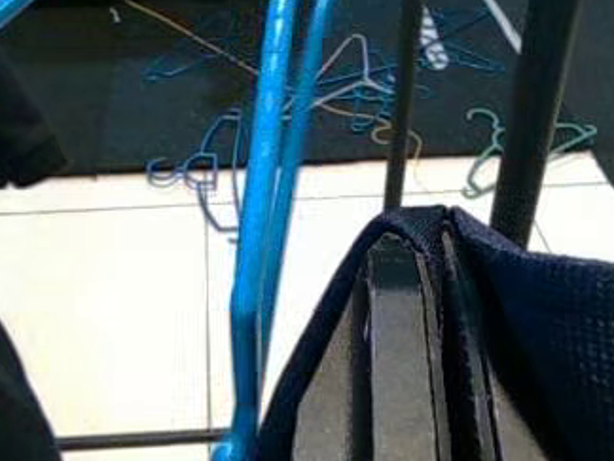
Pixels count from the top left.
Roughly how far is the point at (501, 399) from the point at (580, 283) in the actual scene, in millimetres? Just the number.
13
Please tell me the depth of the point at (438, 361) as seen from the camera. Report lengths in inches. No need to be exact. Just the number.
3
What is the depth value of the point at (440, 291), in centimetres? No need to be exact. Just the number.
8
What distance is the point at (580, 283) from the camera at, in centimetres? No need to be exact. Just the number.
7
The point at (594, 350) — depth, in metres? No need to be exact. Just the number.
0.07
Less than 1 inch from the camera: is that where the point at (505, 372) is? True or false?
False
